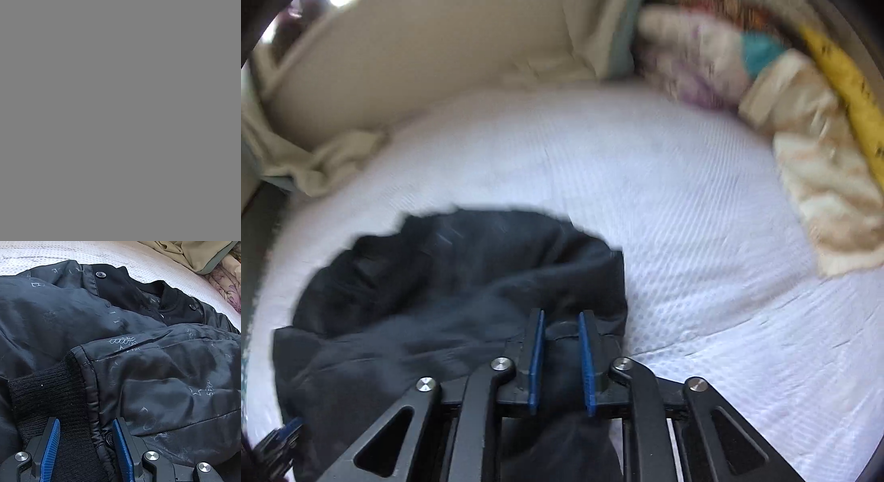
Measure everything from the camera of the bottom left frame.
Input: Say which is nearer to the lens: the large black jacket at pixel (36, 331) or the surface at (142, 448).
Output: surface at (142, 448)
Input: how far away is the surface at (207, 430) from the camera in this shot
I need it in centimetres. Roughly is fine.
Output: 13
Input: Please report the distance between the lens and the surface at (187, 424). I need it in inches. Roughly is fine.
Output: 5
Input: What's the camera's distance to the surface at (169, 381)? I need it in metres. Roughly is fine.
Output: 0.14
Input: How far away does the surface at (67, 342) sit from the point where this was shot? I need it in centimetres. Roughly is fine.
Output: 13
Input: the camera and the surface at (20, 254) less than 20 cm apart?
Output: no
